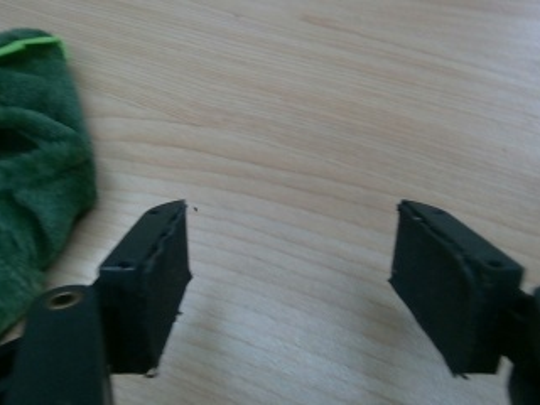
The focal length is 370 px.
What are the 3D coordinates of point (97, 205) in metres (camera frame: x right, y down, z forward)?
(-0.066, 0.001, 0.137)

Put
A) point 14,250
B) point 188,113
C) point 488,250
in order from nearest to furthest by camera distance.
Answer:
point 488,250 < point 14,250 < point 188,113

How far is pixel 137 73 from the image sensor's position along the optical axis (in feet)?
0.585

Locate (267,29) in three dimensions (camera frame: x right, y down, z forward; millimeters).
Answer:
(-1, -92, 195)

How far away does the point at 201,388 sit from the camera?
103 millimetres

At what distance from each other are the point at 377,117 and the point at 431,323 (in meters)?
0.101

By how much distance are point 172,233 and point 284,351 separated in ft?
0.174

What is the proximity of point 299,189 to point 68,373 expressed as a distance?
0.102m

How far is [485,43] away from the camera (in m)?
0.185

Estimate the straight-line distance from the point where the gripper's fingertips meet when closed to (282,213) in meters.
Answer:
0.022

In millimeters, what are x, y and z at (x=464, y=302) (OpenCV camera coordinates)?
(37, 19, 70)

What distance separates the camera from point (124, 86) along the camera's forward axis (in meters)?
0.173

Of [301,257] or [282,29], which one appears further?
[282,29]

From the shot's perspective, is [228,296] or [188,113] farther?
[188,113]

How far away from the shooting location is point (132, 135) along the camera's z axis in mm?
156

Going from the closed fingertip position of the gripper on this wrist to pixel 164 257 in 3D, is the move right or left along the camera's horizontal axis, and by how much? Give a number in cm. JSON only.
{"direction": "left", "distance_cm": 2.8}

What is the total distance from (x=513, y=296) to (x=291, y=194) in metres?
0.082

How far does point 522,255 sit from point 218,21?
0.590 feet

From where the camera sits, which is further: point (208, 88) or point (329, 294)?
point (208, 88)

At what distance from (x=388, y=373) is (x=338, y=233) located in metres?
0.046

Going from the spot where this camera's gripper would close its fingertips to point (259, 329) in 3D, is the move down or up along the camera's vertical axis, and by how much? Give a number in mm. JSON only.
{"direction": "down", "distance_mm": 33}

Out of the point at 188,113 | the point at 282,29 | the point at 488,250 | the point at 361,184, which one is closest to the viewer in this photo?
the point at 488,250

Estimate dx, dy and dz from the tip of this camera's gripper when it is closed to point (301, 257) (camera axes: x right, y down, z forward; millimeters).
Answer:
(4, 12, 12)

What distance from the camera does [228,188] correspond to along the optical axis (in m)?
0.140

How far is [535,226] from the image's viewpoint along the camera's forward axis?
12.9 centimetres

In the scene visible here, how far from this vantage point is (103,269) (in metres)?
0.065

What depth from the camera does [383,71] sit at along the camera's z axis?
0.175 m
